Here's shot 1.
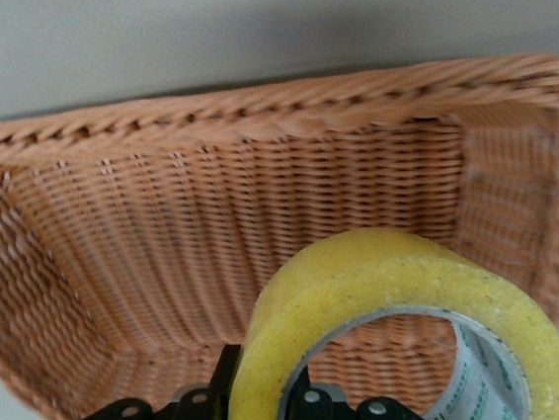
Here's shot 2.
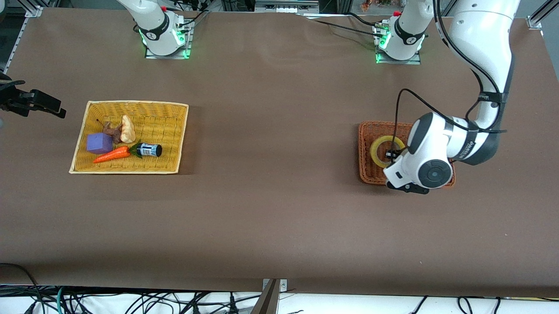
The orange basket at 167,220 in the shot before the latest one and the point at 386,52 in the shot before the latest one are 160 mm apart.
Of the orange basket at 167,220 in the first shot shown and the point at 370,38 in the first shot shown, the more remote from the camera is the orange basket at 167,220 in the first shot shown.
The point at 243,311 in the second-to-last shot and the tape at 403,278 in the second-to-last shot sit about 195 mm from each other.
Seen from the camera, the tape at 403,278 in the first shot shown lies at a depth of 108 mm.
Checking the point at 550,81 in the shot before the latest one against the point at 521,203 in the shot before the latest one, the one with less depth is the point at 550,81 in the shot before the latest one.
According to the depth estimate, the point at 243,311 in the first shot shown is 284 mm from the camera.
